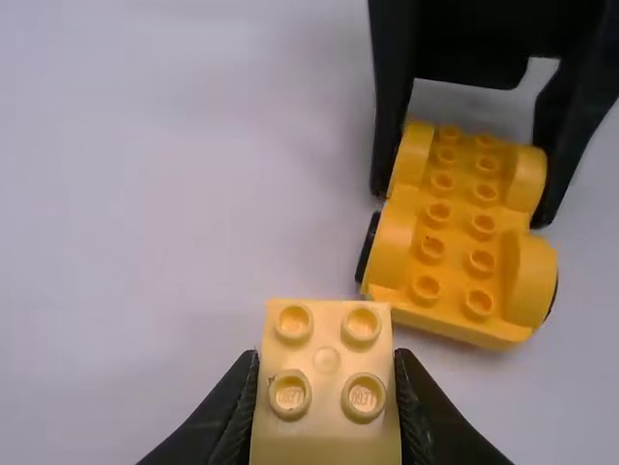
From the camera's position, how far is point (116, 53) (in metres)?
0.232

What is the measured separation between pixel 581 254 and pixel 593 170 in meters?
0.058

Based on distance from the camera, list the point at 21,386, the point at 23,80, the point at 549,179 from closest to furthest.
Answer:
the point at 21,386 < the point at 549,179 < the point at 23,80

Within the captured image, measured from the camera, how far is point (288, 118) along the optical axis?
199 mm

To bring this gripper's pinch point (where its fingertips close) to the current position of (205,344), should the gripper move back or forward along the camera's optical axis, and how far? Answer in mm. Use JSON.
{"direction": "forward", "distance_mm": 30}

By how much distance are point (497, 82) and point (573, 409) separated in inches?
5.68

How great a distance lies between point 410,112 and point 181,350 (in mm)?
165

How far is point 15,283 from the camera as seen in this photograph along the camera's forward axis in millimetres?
136

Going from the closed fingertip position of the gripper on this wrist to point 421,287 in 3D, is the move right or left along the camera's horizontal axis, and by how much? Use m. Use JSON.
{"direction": "right", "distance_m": 0.033}

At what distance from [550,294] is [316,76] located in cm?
17.4

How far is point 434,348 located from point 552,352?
0.041m

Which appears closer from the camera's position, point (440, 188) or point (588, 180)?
point (440, 188)

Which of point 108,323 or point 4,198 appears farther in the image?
point 4,198

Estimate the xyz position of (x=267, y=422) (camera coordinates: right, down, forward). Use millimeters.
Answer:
(-11, 42, 84)

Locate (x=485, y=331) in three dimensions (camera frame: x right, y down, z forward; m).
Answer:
(0.052, 0.030, 0.117)

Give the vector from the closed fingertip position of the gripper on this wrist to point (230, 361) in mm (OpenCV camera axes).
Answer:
(-29, 6, 27)

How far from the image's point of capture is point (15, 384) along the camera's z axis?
0.377 feet

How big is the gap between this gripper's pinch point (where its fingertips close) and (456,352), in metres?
0.057

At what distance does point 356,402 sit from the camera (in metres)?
0.087

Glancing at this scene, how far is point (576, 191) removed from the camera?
6.89 inches

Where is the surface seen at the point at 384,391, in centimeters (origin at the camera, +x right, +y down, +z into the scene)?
(1.5, 3.5, 8.4)

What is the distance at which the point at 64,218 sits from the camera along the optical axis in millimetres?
154

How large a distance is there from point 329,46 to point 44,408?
237 millimetres

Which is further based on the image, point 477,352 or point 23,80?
point 23,80

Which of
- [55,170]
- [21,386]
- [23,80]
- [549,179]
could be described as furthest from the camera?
[23,80]

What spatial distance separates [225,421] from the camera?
0.208ft

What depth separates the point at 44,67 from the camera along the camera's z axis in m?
0.221
